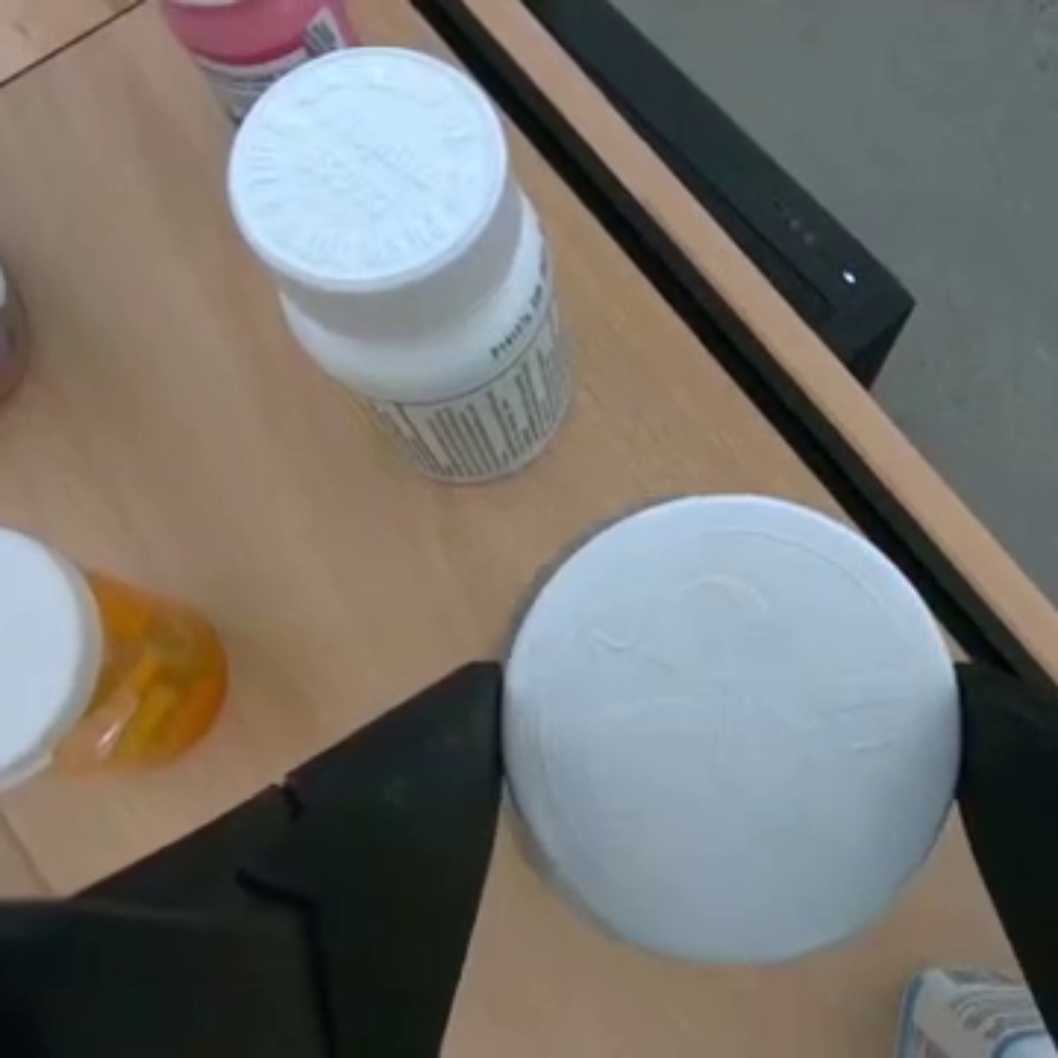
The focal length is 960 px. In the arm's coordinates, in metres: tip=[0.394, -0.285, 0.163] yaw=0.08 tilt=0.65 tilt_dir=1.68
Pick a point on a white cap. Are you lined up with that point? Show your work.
White cap: pixel (730, 724)
Spot straight below the gripper: (735, 697)
Offset right in the image ≈ -0.001 m
Offset up in the image ≈ -0.004 m
Image right, in the arm's axes = (cos(yaw), sin(yaw)) = (cos(0.08), sin(0.08)) = (0.997, 0.080)
Image up, in the arm's axes = (-sin(yaw), cos(yaw)) = (-0.080, 0.997)
Move = offset right × image right + offset up × image up = -0.001 × (0.997, 0.080) + (-0.004) × (-0.080, 0.997) = (-0.001, -0.004) m
Target = tip + move = (0.394, -0.285) + (-0.001, -0.004) = (0.393, -0.289) m
Distance to move = √((-0.001)² + (-0.004)²) = 0.004 m
Lined up (within 0.02 m)? 0.004 < 0.02, so yes
